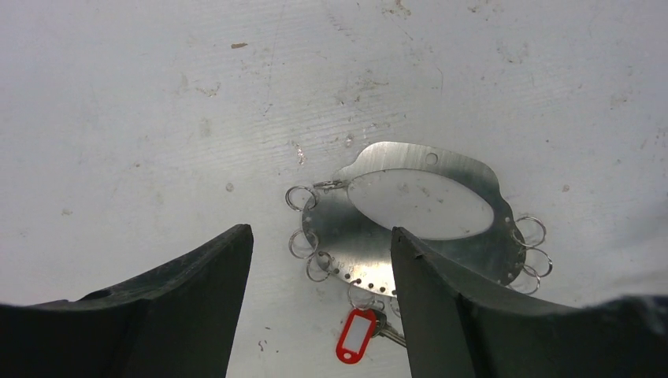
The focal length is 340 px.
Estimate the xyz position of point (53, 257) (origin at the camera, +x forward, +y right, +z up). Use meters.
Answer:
(0.276, -0.228, -0.052)

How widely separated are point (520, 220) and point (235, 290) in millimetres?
225

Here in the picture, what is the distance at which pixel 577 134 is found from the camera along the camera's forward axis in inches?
10.08

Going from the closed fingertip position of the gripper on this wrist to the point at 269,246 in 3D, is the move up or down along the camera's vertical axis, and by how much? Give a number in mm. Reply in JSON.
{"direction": "down", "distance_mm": 25}

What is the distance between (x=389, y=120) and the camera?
26.1cm

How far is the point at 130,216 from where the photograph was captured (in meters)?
0.272

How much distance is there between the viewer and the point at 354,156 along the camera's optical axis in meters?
0.263

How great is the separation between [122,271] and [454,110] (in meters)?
0.292

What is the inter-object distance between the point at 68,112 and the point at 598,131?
0.413 metres

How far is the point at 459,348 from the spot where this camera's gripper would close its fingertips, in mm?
88

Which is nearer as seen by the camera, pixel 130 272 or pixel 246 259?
pixel 246 259

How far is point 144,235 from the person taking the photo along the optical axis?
0.894 feet

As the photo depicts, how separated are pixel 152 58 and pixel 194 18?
45mm

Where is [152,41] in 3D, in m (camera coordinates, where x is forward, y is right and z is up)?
(0.264, -0.140, 0.119)

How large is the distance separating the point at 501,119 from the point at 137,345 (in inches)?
10.57

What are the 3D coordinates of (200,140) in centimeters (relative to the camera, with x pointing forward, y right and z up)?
(26.7, -10.3, 4.1)

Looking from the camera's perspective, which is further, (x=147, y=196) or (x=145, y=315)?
(x=147, y=196)

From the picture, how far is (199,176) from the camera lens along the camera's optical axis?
268 millimetres

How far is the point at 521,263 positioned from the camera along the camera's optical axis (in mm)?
262

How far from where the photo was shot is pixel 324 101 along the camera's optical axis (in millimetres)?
262

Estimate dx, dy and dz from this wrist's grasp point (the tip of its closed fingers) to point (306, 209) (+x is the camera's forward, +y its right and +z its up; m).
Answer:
(0.116, -0.015, 0.004)

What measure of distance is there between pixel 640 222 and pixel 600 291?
6.1 centimetres

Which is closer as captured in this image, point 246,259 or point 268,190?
point 246,259

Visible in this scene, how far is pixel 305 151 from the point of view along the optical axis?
0.867 feet

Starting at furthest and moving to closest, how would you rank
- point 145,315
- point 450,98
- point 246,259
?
point 450,98 → point 246,259 → point 145,315

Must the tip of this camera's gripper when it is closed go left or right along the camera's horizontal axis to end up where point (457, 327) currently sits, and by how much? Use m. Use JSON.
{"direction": "right", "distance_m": 0.031}

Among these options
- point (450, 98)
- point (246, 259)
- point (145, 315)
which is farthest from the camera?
point (450, 98)
